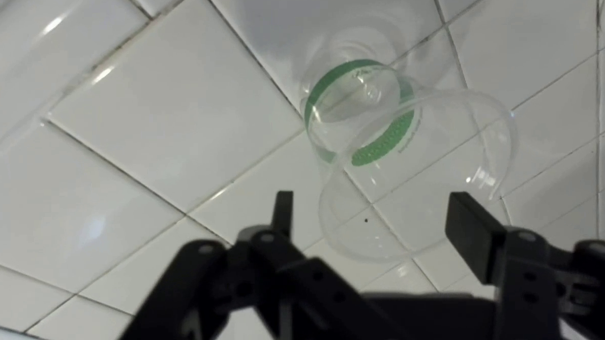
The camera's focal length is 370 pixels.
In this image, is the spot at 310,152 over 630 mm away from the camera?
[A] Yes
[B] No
[B] No
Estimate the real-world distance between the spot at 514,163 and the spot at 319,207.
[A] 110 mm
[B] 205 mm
[B] 205 mm
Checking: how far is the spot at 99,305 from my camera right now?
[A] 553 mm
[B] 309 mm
[B] 309 mm
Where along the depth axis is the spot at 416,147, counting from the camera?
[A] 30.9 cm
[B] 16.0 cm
[A] 30.9 cm
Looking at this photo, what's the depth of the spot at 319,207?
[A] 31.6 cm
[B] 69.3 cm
[A] 31.6 cm
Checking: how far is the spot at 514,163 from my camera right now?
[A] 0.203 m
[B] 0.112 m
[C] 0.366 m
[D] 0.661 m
[C] 0.366 m
